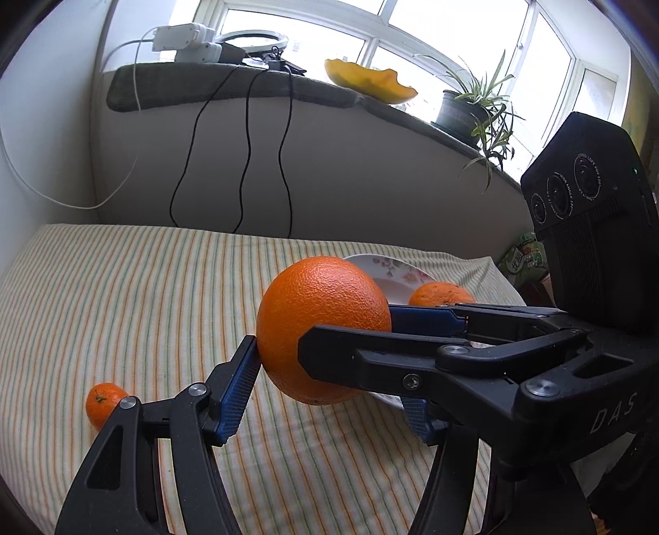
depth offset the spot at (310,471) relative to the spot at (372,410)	-49 millimeters.
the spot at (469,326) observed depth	119 millimeters.
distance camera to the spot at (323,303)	94 millimeters.
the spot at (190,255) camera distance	234 millimeters.
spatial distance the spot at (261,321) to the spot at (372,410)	135 millimeters.
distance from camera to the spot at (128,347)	147 millimeters.
